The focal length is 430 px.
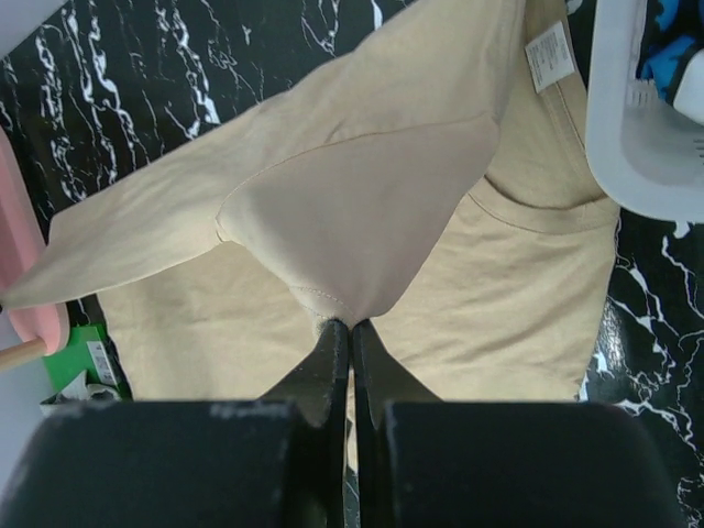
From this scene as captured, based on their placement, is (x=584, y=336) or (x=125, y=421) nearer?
(x=125, y=421)

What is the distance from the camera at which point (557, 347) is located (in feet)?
1.057

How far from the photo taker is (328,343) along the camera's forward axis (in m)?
0.112

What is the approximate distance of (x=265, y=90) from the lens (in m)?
0.392

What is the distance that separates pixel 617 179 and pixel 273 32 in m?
0.311

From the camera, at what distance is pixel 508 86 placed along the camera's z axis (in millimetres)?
263

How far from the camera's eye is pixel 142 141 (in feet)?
1.612

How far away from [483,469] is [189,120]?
48.6 centimetres

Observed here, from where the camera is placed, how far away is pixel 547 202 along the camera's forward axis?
11.86 inches

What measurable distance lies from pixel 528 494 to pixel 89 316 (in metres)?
0.752

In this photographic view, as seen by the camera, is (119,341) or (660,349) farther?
(119,341)

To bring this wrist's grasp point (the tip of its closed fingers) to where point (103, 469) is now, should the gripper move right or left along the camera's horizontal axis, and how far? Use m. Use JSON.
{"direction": "left", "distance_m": 0.017}

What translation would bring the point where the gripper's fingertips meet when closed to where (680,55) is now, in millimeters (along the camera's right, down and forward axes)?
(141, -111, 34)

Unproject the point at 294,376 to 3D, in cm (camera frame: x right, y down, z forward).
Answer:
(-1.3, 2.3, 9.2)

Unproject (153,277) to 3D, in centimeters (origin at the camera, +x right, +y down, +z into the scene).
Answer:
(-25.8, 1.1, 54.5)

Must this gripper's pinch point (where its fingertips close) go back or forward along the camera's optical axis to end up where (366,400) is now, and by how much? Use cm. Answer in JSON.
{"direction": "back", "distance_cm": 7.2}

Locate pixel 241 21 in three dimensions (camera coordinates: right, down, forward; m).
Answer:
(-0.104, -0.223, 0.385)

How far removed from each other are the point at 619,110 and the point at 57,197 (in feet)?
2.257

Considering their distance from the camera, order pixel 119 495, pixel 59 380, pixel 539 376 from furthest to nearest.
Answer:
pixel 59 380, pixel 539 376, pixel 119 495

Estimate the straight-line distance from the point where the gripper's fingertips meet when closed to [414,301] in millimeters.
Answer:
227

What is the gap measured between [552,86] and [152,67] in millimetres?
399

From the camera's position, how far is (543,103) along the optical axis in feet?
0.939

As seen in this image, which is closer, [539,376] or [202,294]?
[539,376]

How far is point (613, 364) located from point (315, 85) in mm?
315

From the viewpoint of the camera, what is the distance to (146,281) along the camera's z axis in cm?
55.3

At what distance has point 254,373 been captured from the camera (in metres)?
0.499

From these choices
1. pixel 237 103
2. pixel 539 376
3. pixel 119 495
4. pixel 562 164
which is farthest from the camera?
pixel 237 103
